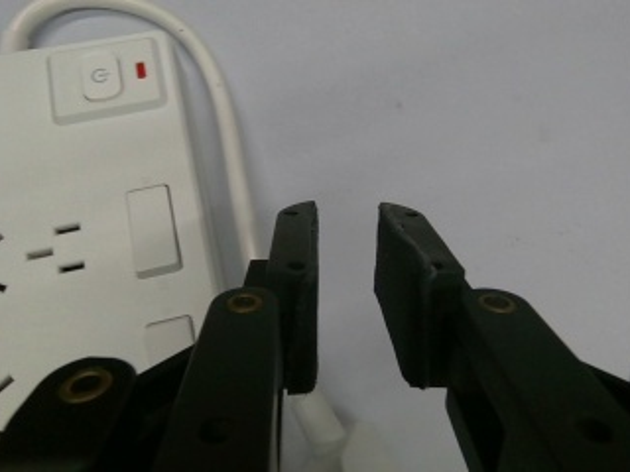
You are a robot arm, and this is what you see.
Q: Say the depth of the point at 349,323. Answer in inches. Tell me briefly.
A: I'd say 6.2 inches.
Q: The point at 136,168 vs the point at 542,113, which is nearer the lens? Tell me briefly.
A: That's the point at 136,168.
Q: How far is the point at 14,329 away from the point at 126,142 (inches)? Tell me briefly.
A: 2.7 inches
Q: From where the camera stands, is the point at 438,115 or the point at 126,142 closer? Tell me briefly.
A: Closer: the point at 126,142
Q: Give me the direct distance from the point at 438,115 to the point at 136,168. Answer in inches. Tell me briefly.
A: Approximately 4.9 inches.
